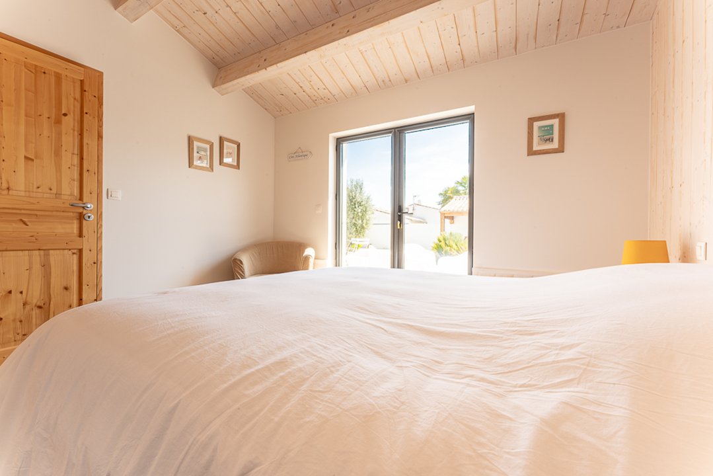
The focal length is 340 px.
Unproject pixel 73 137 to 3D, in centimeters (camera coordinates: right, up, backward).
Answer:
(-221, 78, -264)

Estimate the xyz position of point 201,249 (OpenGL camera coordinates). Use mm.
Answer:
(-1697, -127, -3725)

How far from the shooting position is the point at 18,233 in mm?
2359

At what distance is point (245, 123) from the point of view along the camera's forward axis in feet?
13.8

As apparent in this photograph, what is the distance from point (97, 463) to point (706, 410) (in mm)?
1106

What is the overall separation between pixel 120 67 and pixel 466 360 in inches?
148

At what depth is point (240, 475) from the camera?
1.63ft

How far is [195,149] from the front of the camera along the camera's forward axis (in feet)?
11.9

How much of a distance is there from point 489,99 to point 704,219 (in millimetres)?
2015

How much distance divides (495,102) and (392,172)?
127 cm

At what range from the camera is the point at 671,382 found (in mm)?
500

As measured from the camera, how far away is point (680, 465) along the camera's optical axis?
1.31ft

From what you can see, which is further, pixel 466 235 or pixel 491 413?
pixel 466 235

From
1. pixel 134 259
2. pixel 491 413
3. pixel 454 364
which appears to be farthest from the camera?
pixel 134 259

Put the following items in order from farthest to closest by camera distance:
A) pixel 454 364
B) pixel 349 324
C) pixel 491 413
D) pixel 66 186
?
pixel 66 186, pixel 349 324, pixel 454 364, pixel 491 413

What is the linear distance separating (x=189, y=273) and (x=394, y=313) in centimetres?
320

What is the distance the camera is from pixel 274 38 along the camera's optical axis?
3.27 m

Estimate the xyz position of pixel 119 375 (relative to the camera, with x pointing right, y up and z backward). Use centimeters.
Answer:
(-55, -32, -78)

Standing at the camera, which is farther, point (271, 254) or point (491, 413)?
point (271, 254)

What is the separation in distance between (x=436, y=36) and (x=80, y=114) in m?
3.00

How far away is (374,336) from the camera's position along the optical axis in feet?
2.64

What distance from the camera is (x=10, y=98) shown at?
2.32m

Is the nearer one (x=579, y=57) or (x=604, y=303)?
(x=604, y=303)
